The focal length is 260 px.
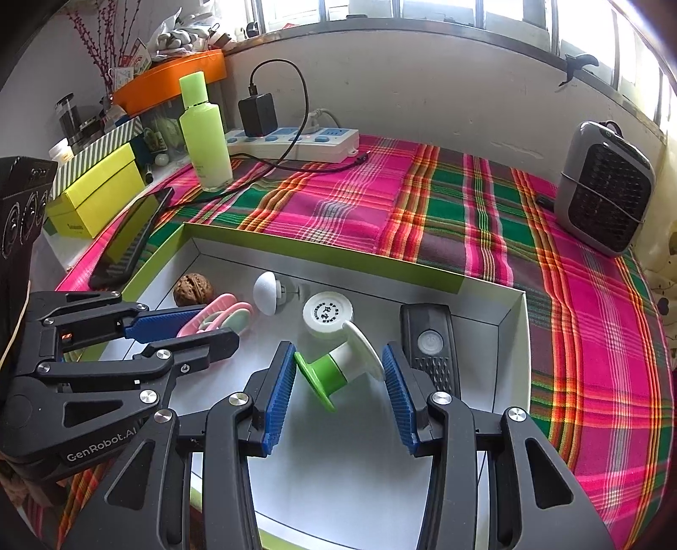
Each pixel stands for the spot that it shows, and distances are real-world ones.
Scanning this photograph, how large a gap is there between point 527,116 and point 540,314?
37.7 centimetres

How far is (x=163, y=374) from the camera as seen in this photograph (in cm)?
8.8

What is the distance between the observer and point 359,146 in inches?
13.31

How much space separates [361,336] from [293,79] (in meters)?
0.53

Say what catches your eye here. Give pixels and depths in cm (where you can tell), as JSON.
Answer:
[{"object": "pale plastered wall", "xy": [423, 85], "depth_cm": 32.9}, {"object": "spool", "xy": [338, 366], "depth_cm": 10.9}, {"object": "bench", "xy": [444, 198], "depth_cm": 23.8}, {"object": "window", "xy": [423, 8]}, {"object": "orange shelf", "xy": [169, 83]}]

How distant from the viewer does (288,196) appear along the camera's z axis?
24.6 centimetres

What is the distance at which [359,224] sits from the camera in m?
0.21

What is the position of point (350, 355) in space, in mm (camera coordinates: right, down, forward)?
(6, 31, 110)

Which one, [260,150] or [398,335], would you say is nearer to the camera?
[398,335]

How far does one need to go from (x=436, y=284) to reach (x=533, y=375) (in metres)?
0.09

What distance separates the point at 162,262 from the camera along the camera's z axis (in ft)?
0.54

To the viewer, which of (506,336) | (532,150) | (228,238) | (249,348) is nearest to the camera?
(506,336)

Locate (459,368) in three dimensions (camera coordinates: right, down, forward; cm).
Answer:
(6.8, 4.7, 12.7)

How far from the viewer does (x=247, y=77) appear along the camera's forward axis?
41.3cm

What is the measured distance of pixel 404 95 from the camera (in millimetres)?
356

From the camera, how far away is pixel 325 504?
0.09 meters

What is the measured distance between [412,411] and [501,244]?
0.589 feet

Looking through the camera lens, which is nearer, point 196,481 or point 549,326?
point 196,481
